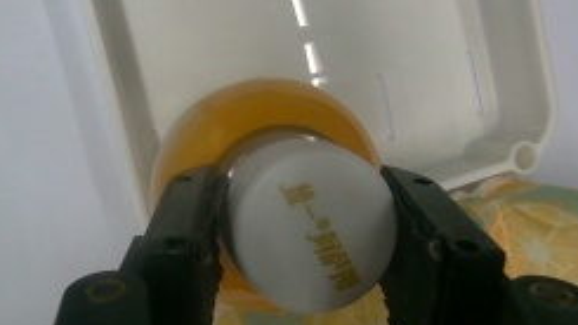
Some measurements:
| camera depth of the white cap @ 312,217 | 8.8 centimeters |
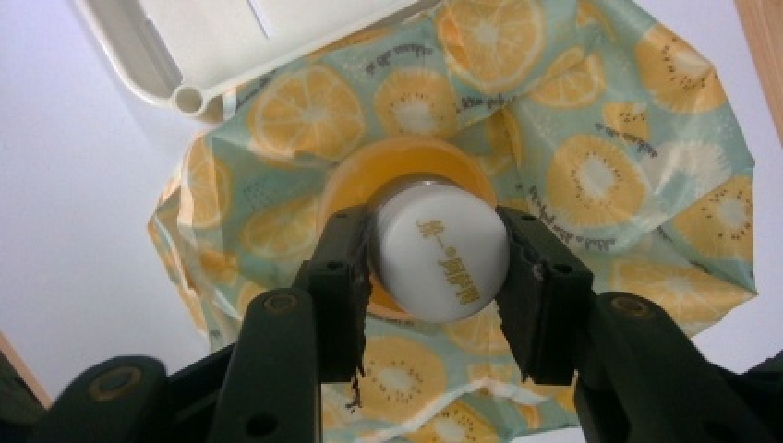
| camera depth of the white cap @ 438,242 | 8.8 centimeters |
